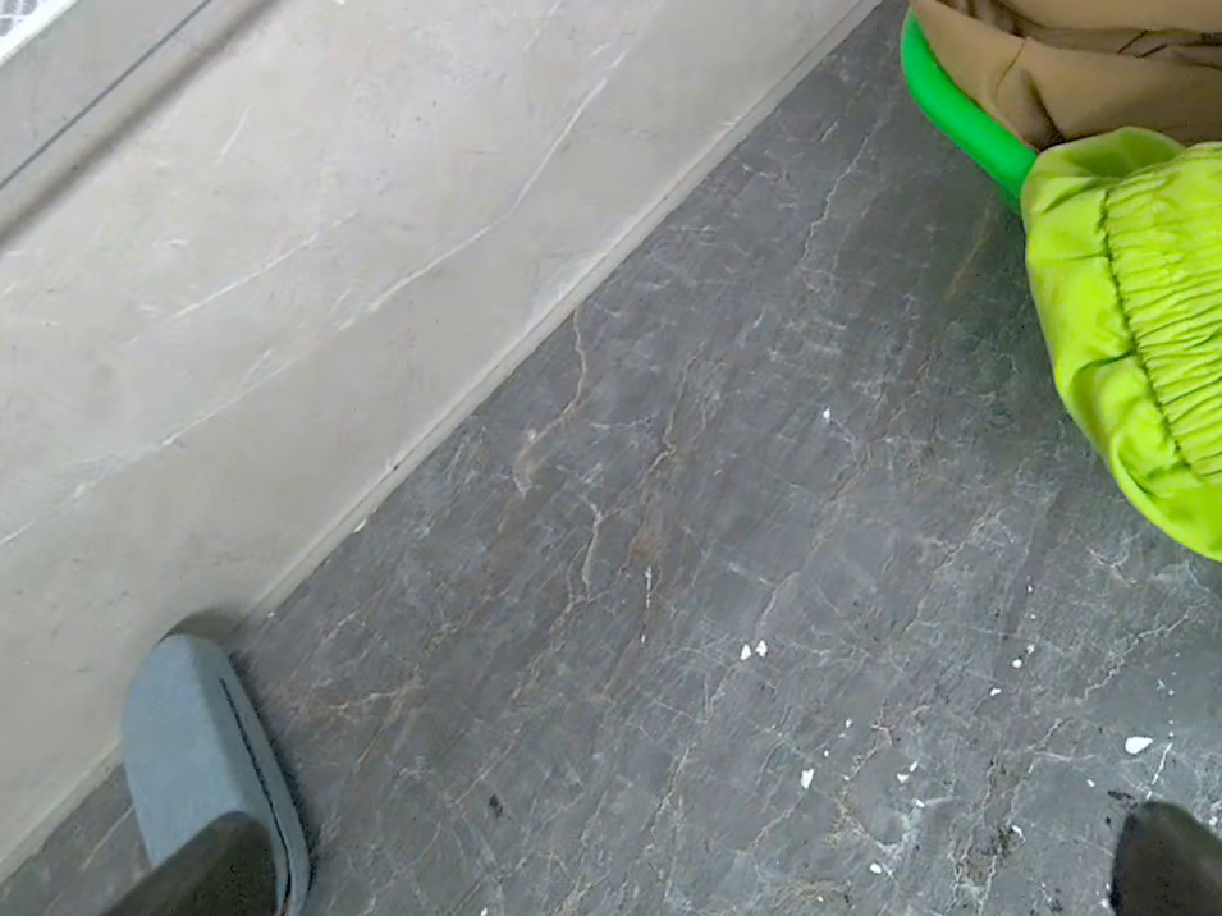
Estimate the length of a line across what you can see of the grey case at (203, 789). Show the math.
Physical size ≈ 7.4 cm
Endpoints: (133, 811), (283, 766)
Apparent size = sqrt((283 - 133)^2 + (811 - 766)^2) = 157 px
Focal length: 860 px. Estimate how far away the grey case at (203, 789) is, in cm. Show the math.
Depth = focal length * physical size / apparent size = 860 * 7.4 / 157 = 40.5 cm
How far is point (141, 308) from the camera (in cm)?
37.5
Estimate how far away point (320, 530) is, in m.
0.484
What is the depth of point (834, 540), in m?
0.384
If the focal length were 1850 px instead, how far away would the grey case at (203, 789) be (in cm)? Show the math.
Depth = focal length * physical size / apparent size = 1850 * 7.4 / 157 = 87.2 cm
